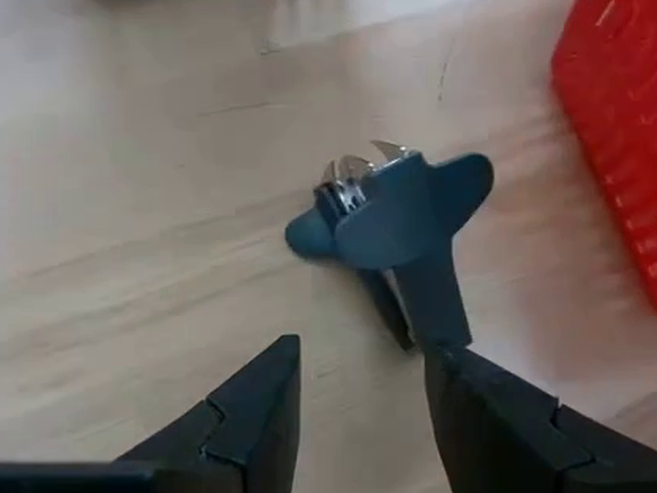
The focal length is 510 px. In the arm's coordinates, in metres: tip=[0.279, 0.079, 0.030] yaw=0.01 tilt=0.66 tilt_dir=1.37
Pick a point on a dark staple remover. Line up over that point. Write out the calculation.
Dark staple remover: pixel (390, 225)
Spot straight below the gripper: (337, 378)
Offset right in the picture ≈ 0.003 m
Offset up in the picture ≈ 0.026 m
Picture right, in the arm's axes = (cos(yaw), sin(yaw)) = (cos(0.01), sin(0.01)) = (1.000, 0.010)
Picture up, in the arm's axes = (-sin(yaw), cos(yaw)) = (-0.010, 1.000)
Move = offset right × picture right + offset up × picture up = 0.003 × (1.000, 0.010) + 0.026 × (-0.010, 1.000) = (0.003, 0.026) m
Goal = tip + move = (0.279, 0.079) + (0.003, 0.026) = (0.282, 0.105) m
Length of the move = √(0.003² + 0.026²) = 0.026 m
Lined up before moving (within 0.02 m)? 0.026 ≥ 0.02, so no
